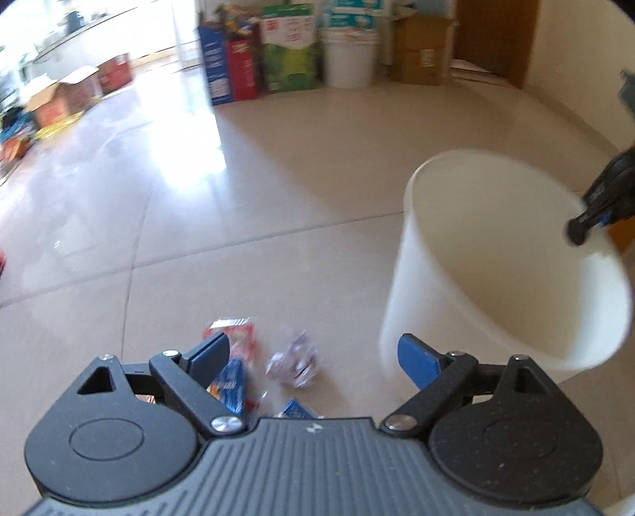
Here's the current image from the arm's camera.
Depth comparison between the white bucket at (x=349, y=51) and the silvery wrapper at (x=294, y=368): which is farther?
The white bucket.
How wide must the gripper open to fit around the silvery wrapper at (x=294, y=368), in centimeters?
6.9 centimeters.
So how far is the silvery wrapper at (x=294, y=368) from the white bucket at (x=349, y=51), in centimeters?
115.3 centimeters.
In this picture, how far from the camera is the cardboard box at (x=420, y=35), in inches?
37.7 inches.
